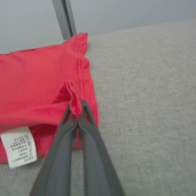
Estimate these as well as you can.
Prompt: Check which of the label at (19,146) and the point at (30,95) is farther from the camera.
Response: The point at (30,95).

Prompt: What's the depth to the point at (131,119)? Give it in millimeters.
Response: Roughly 139 mm.

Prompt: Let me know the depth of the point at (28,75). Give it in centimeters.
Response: The camera is 20.8 cm from the point at (28,75).

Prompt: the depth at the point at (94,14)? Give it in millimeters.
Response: Maybe 548 mm.

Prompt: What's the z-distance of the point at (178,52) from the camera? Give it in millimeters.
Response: The depth is 212 mm.

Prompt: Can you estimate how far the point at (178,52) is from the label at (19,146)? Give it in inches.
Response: Around 9.2 in.

